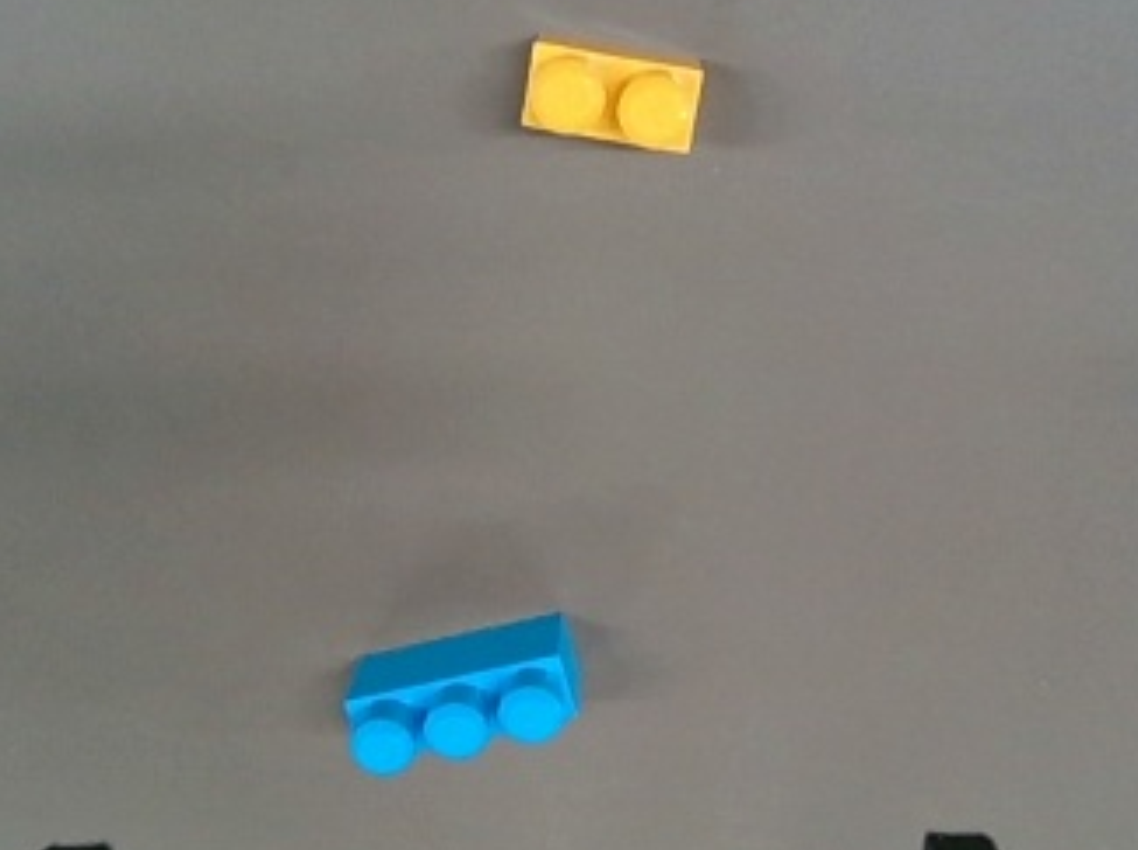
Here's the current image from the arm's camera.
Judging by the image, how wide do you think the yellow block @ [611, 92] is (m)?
0.031
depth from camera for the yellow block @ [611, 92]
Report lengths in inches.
19.4
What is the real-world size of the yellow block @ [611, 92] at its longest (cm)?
6.2
